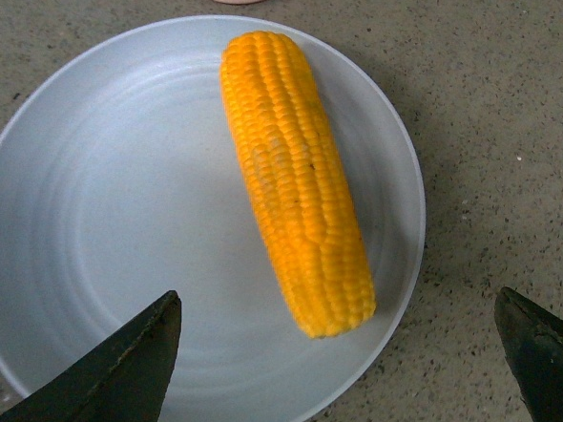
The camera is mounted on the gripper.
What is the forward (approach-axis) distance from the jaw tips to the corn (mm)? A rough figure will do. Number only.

77

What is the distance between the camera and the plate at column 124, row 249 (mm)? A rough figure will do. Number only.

204

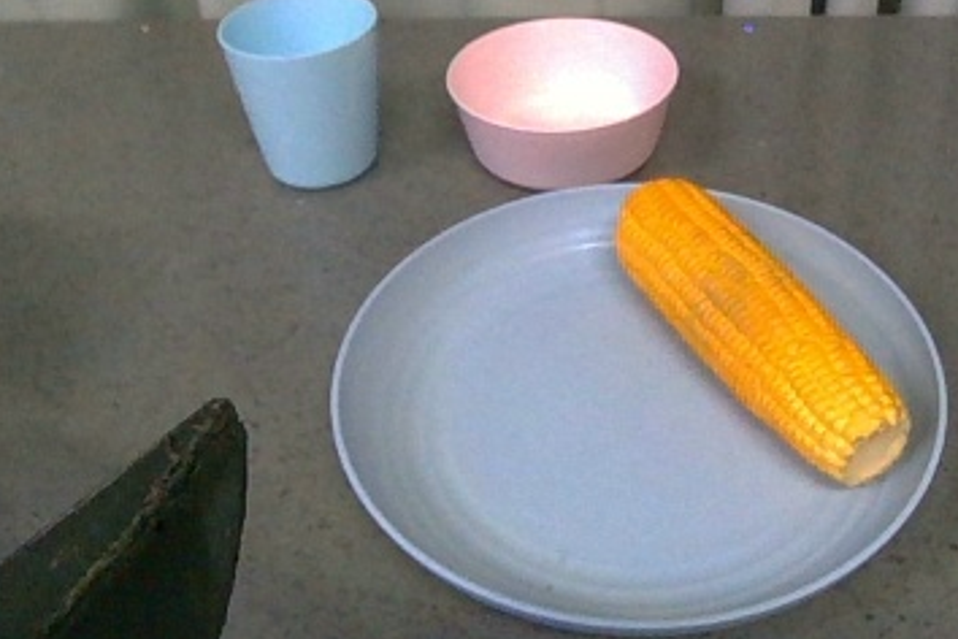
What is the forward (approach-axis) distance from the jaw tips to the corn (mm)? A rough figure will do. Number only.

240

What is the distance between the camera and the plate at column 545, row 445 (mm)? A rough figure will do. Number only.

405

